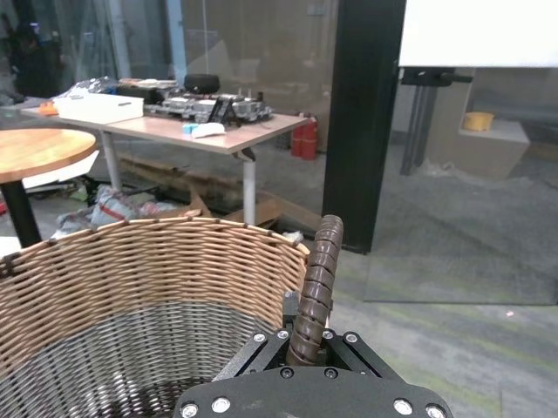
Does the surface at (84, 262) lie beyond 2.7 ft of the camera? nope
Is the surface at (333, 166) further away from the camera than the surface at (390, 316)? yep
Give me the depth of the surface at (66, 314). Roughly 1.2 ft from the viewpoint.
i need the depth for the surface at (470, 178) That's 4.3 ft.
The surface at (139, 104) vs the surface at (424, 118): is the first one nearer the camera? nope
